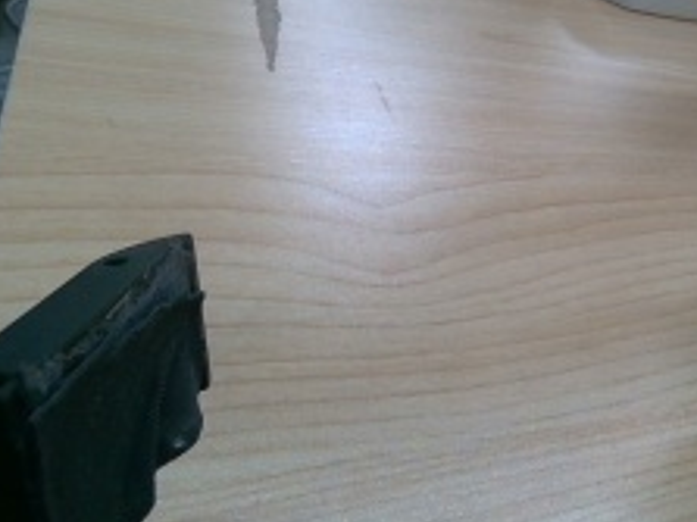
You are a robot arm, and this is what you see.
Q: Depth of the spot at (357, 251) from the viewer? [centimetres]
A: 17.0 centimeters from the camera.
Q: Give the depth of the spot at (573, 336) relative to the camera. [centimetres]
A: Roughly 16.2 centimeters.
Q: Let me check the distance from the spot at (695, 7) to the spot at (85, 142). [centimetres]
A: About 31.1 centimeters, straight-line.
Q: Which of the two, the spot at (257, 304) or the spot at (695, 7), is further from the camera?
A: The spot at (695, 7) sits farther back.
